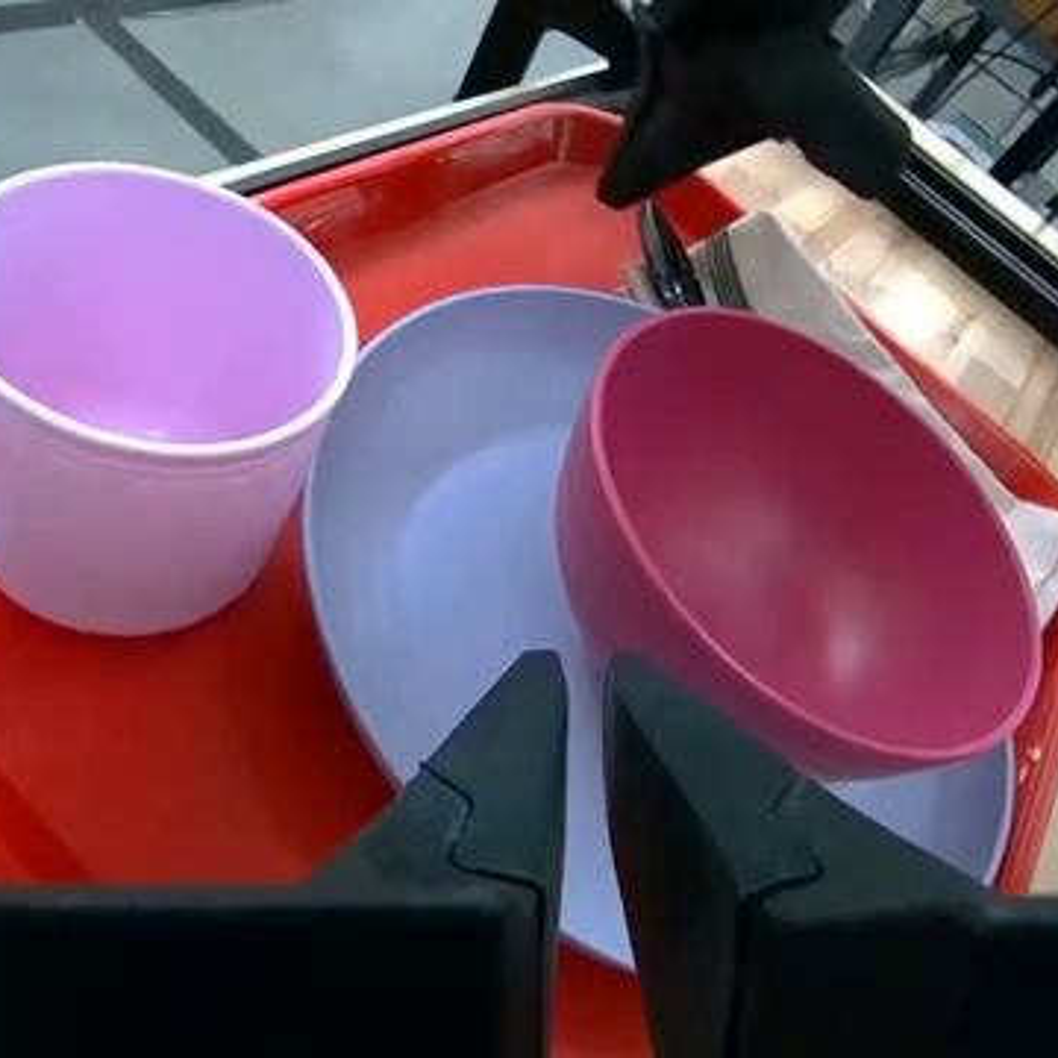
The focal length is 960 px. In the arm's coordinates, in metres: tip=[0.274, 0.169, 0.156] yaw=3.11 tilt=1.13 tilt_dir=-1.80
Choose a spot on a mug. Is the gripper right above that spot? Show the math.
Mug: at (142, 307)
Where the gripper would land: (295, 1053)
Offset right in the picture ≈ -0.079 m
Offset up in the picture ≈ 0.152 m
Picture right, in the arm's axes = (cos(yaw), sin(yaw)) = (cos(3.11), sin(3.11)) = (-1.000, 0.032)
Picture up, in the arm's axes = (-sin(yaw), cos(yaw)) = (-0.032, -1.000)
Move = offset right × picture right + offset up × picture up = -0.079 × (-1.000, 0.032) + 0.152 × (-0.032, -1.000) = (0.074, -0.155) m
Goal = tip + move = (0.274, 0.169) + (0.074, -0.155) = (0.348, 0.014) m
Distance to move = √(0.074² + (-0.155)²) = 0.172 m
Lined up (within 0.02 m)? 0.172 ≥ 0.02, so no
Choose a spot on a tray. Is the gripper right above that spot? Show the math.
Tray: at (51, 745)
Where the gripper would land: (295, 1053)
Offset right in the picture ≈ -0.071 m
Offset up in the picture ≈ 0.061 m
Picture right, in the arm's axes = (cos(yaw), sin(yaw)) = (cos(3.11), sin(3.11)) = (-1.000, 0.032)
Picture up, in the arm's axes = (-sin(yaw), cos(yaw)) = (-0.032, -1.000)
Move = offset right × picture right + offset up × picture up = -0.071 × (-1.000, 0.032) + 0.061 × (-0.032, -1.000) = (0.069, -0.063) m
Goal = tip + move = (0.274, 0.169) + (0.069, -0.063) = (0.343, 0.106) m
Distance to move = √(0.069² + (-0.063)²) = 0.093 m
Lined up (within 0.02 m)? 0.093 ≥ 0.02, so no
